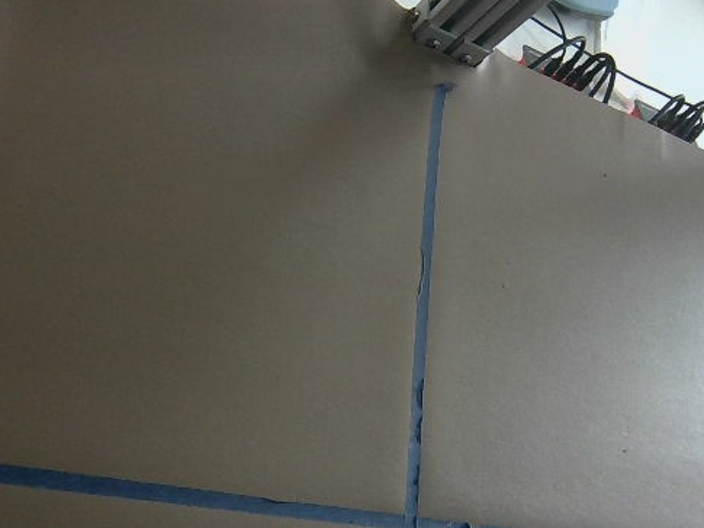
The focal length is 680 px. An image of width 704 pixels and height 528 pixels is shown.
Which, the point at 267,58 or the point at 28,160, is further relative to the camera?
the point at 267,58

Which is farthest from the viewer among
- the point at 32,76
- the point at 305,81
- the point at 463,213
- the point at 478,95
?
the point at 478,95

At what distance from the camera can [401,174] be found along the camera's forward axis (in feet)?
1.705

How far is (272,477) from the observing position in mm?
410

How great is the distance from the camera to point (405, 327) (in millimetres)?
485

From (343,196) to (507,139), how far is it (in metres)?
0.176

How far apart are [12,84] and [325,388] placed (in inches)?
10.54

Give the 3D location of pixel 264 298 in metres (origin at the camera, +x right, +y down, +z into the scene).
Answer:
(-0.057, 0.022, 0.439)

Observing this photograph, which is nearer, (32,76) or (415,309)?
(32,76)

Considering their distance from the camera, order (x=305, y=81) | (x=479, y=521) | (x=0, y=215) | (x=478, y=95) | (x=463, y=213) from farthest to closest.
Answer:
(x=478, y=95) > (x=463, y=213) > (x=305, y=81) > (x=479, y=521) > (x=0, y=215)

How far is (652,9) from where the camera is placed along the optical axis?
90.8 centimetres

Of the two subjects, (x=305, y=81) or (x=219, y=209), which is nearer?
(x=219, y=209)

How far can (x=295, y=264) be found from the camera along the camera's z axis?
1.496 feet

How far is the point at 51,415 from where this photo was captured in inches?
14.20

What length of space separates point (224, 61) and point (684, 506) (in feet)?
1.681

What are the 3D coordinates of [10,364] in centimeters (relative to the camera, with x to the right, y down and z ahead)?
(-18.5, 5.5, 35.8)

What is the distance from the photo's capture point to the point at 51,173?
39.6cm

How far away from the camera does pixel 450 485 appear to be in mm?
468

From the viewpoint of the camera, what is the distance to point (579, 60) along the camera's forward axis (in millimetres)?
727

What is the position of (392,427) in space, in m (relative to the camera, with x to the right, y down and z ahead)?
(0.028, 0.112, 0.458)

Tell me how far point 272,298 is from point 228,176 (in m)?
0.087

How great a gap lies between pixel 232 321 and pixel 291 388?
0.057 m

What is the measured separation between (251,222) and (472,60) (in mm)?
256
